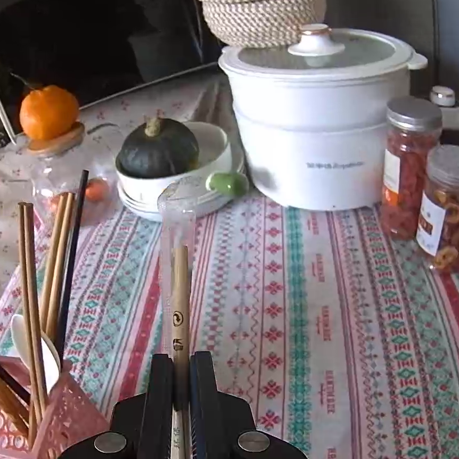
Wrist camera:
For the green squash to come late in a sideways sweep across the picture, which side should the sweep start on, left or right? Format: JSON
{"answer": "right"}
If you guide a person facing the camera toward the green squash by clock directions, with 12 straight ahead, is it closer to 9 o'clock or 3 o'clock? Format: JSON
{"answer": "3 o'clock"}
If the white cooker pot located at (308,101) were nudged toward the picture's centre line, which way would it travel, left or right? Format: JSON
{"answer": "left"}
